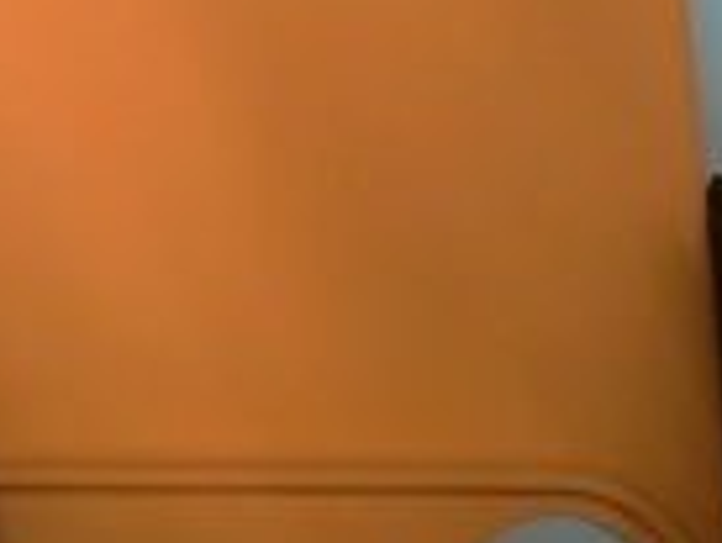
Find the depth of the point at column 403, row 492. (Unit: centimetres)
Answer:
8.3 centimetres
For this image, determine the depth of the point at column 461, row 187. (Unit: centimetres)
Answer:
8.7 centimetres
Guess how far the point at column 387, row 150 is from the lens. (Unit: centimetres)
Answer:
8.7 centimetres
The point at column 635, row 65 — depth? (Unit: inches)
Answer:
3.6 inches
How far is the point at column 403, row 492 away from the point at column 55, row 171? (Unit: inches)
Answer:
1.3 inches
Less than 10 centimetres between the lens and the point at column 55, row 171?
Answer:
Yep
